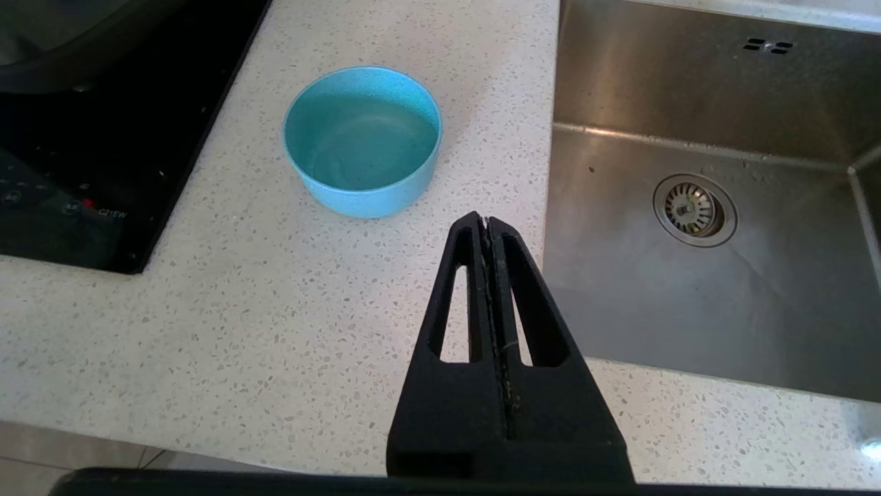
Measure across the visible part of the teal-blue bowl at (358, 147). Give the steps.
Real size: about 12.1 cm
Opposite edges: (344, 215), (376, 66)
Size in pixels = sqrt((376 - 344)^2 + (215 - 66)^2) = 152 px
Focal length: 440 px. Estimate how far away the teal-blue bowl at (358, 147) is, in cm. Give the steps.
Depth = focal length * real size / size in pixels = 440 * 12.1 / 152 = 35.0 cm
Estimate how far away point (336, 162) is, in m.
0.372
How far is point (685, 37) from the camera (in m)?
0.461
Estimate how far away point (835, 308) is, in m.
0.476
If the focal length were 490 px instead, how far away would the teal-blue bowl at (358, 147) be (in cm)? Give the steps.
Depth = focal length * real size / size in pixels = 490 * 12.1 / 152 = 39.0 cm
